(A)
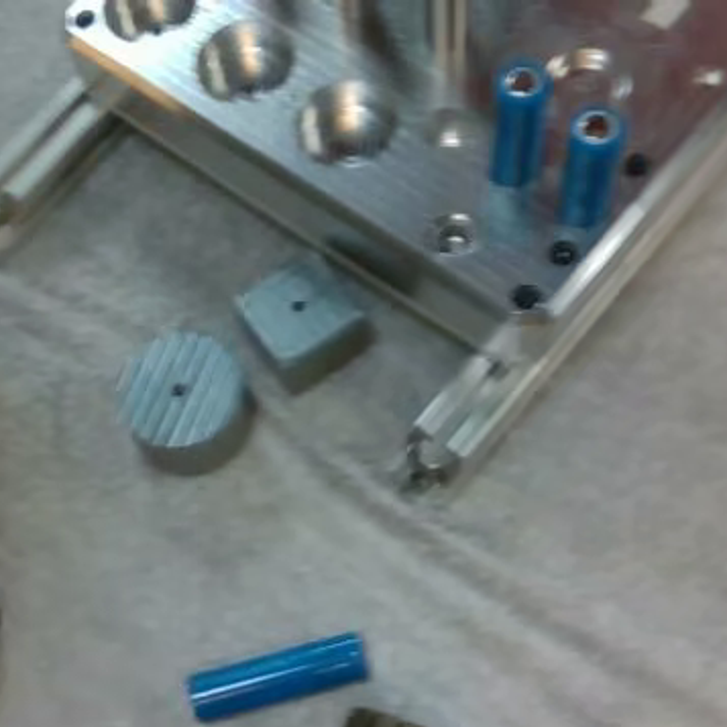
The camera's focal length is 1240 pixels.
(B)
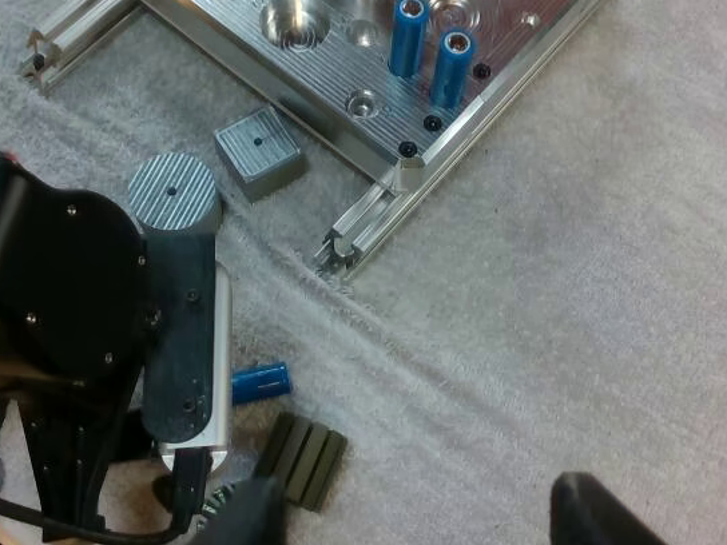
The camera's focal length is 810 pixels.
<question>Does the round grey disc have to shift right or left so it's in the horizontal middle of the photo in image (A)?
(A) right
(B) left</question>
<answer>(A)</answer>
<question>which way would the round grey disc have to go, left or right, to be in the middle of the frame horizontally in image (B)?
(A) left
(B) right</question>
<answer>(B)</answer>
